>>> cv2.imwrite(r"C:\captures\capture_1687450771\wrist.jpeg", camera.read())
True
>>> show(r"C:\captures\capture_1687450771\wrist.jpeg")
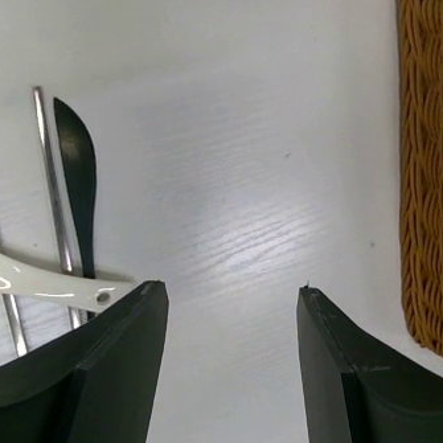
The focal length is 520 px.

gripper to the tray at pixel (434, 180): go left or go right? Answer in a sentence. Horizontally, the tray at pixel (434, 180) is offset from the gripper to the right.
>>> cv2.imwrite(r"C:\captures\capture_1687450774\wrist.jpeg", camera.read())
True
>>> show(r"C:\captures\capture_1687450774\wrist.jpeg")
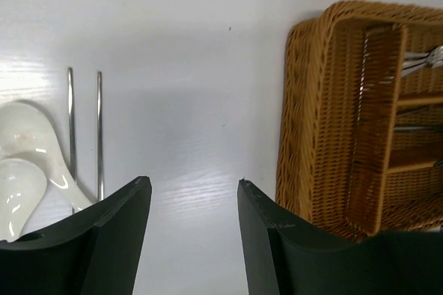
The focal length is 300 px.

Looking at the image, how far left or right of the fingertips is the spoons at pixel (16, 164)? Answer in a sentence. Measured left/right from the fingertips, the spoons at pixel (16, 164) sits 14.1 centimeters to the left.
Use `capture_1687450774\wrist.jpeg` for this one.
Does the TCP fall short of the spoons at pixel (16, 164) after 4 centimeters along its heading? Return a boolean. True
